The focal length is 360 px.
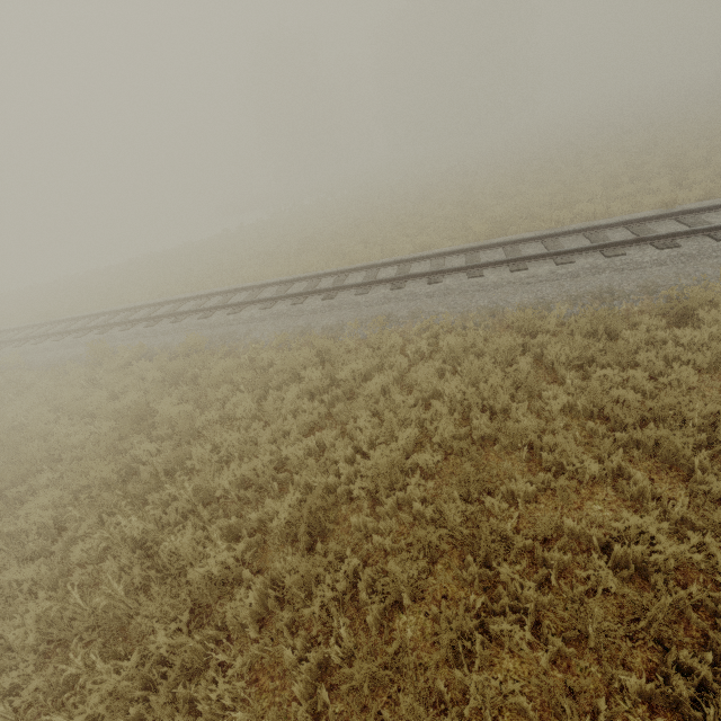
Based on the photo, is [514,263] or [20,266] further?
[20,266]

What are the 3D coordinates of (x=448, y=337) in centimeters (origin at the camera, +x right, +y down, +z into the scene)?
(190, -50, 775)

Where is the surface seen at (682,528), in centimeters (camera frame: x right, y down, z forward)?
(368, 193, 412)

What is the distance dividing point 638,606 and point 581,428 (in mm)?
2658

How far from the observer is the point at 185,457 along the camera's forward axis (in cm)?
676

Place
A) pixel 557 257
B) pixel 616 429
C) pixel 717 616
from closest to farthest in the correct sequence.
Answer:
pixel 717 616, pixel 616 429, pixel 557 257

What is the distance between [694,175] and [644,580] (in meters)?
15.4

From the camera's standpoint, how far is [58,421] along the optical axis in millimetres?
9914

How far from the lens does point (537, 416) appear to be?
6.05m

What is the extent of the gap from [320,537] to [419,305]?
6.27 metres

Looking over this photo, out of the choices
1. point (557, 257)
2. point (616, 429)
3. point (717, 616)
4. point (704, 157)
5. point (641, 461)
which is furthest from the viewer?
point (704, 157)

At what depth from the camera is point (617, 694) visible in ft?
10.4

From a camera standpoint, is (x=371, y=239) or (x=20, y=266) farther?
(x=20, y=266)

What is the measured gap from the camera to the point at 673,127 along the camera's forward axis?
21.3 meters

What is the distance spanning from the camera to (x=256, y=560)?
5.09m

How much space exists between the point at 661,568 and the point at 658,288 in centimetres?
619

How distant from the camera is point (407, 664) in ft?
11.7

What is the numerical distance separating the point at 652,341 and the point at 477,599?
5.70m

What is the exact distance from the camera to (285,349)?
9719 mm

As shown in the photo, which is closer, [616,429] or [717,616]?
[717,616]

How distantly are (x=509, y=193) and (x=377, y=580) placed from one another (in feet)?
64.0

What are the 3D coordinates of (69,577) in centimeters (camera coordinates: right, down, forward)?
(-423, 315, 523)
